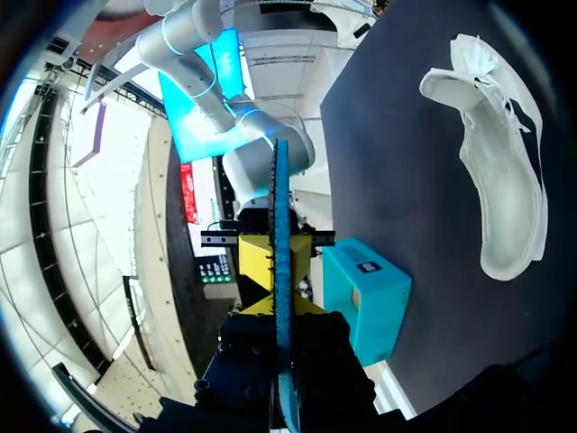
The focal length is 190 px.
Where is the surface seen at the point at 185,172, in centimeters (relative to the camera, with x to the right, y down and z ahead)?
(-366.5, -174.7, 606.3)

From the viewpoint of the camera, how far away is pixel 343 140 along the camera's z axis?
0.68 meters

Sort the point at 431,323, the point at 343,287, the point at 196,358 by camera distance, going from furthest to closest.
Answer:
the point at 196,358 > the point at 343,287 > the point at 431,323

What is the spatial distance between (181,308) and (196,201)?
3.82 meters

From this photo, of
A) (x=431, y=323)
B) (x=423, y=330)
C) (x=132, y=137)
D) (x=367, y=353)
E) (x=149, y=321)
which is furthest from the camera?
(x=149, y=321)

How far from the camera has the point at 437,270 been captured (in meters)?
0.27

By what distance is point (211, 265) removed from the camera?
22.842 feet

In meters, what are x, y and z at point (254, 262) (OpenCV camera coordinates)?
(-0.018, 0.024, 0.107)

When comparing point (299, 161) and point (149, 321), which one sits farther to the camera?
point (149, 321)

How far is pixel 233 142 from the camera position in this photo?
1.39 meters

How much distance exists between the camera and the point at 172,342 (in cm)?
445.0

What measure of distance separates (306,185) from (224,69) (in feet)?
15.21

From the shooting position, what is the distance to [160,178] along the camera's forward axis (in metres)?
4.67

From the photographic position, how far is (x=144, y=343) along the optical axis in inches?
152.24

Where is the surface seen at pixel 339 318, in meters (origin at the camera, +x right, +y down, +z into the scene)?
(0.026, 0.048, 0.083)

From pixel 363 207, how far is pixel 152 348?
23.211ft

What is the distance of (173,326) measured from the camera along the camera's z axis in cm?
458.6

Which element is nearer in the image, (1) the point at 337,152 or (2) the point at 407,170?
(2) the point at 407,170

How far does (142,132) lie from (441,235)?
622.4cm

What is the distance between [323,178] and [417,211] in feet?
12.72

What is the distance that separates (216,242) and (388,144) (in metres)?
0.44

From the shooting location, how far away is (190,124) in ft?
3.98

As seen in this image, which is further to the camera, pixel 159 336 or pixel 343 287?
pixel 159 336
